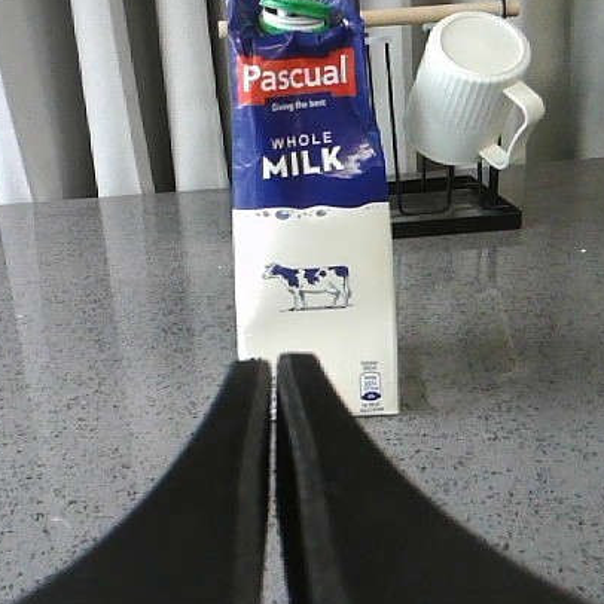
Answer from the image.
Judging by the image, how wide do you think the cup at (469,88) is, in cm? Approx. 10 centimeters
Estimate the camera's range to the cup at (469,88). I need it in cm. Approx. 53 centimeters
